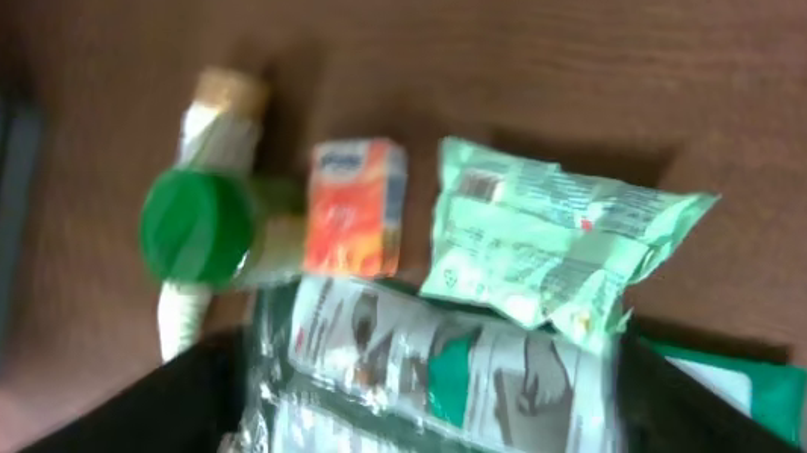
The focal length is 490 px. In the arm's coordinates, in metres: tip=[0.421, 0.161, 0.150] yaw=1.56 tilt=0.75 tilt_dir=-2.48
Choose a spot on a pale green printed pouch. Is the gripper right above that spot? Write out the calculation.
Pale green printed pouch: pixel (551, 235)
Spot straight below the gripper: (568, 301)
Offset right in the picture ~ -0.009 m
Offset up in the picture ~ 0.027 m
Picture right, in the arm's axes = (cos(yaw), sin(yaw)) = (cos(1.56), sin(1.56)) = (0.011, 1.000)
Picture up, in the arm's axes = (-sin(yaw), cos(yaw)) = (-1.000, 0.011)
Move = offset right * picture right + offset up * picture up = -0.009 * (0.011, 1.000) + 0.027 * (-1.000, 0.011) = (-0.027, -0.009) m
Goal = tip + move = (0.421, 0.161) + (-0.027, -0.009) = (0.394, 0.152) m
Distance to move = sqrt((-0.027)**2 + (-0.009)**2) = 0.028 m
Lined up (within 0.02 m)? 0.028 >= 0.02, so no
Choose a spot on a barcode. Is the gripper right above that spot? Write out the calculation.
Barcode: pixel (480, 185)
Spot straight below the gripper: (568, 301)
Offset right in the picture ~ -0.044 m
Offset up in the picture ~ 0.052 m
Picture right, in the arm's axes = (cos(yaw), sin(yaw)) = (cos(1.56), sin(1.56)) = (0.011, 1.000)
Picture up, in the arm's axes = (-sin(yaw), cos(yaw)) = (-1.000, 0.011)
Move = offset right * picture right + offset up * picture up = -0.044 * (0.011, 1.000) + 0.052 * (-1.000, 0.011) = (-0.052, -0.043) m
Goal = tip + move = (0.421, 0.161) + (-0.052, -0.043) = (0.369, 0.118) m
Distance to move = sqrt((-0.052)**2 + (-0.043)**2) = 0.067 m
Lined up (within 0.02 m)? 0.067 >= 0.02, so no
